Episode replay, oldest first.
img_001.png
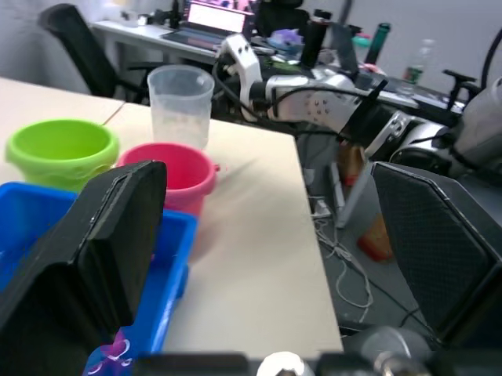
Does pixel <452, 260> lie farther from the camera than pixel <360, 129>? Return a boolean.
False

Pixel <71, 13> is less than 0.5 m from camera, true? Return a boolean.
False

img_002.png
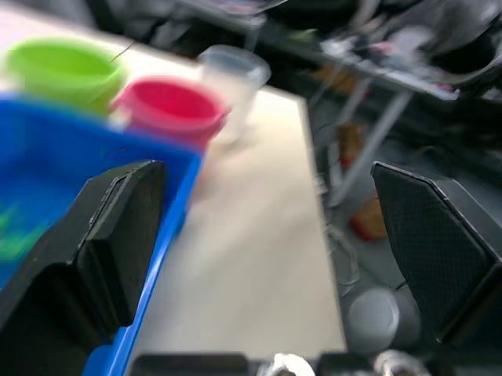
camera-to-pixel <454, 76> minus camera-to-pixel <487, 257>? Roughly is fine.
Pixel <454, 76> is farther by 0.27 m.

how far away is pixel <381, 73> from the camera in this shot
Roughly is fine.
1.08 m.

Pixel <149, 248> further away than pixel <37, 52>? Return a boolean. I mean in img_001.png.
False

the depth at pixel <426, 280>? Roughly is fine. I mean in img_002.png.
About 0.07 m.

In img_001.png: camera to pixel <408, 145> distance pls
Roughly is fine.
0.33 m from the camera.

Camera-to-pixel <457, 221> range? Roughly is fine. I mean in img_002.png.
Estimated at 0.06 m.

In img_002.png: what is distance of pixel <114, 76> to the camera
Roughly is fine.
About 0.32 m.

